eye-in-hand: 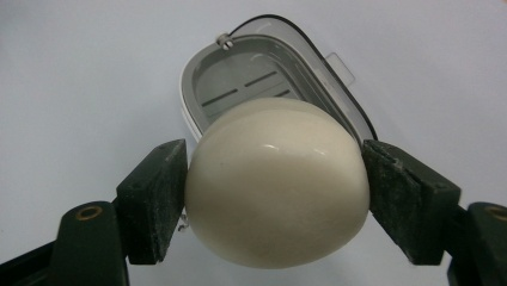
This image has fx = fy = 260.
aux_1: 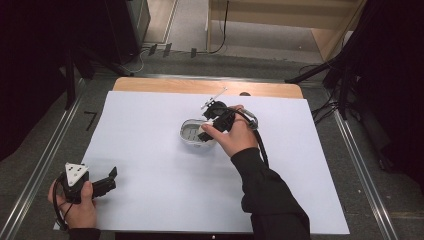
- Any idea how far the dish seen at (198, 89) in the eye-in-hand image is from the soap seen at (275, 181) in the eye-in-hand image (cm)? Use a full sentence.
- Measured in 3D, the distance from the dish seen at (198, 89) in the eye-in-hand image to the soap seen at (275, 181) in the eye-in-hand image is 11.5 cm.
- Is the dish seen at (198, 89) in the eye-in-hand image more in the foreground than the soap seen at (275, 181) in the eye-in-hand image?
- No
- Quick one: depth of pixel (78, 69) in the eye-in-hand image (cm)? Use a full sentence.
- From the lens, pixel (78, 69) in the eye-in-hand image is about 22.5 cm away.
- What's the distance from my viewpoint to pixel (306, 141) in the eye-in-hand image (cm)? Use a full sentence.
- Along the camera's viewing axis, pixel (306, 141) in the eye-in-hand image is 7.6 cm out.
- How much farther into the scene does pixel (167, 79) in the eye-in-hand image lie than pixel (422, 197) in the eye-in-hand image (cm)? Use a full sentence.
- Behind pixel (422, 197) in the eye-in-hand image, at a greater camera distance, sits pixel (167, 79) in the eye-in-hand image, by 14.8 cm.
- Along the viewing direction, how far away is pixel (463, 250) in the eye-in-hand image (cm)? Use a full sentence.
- Along the camera's viewing axis, pixel (463, 250) in the eye-in-hand image is 6.3 cm out.
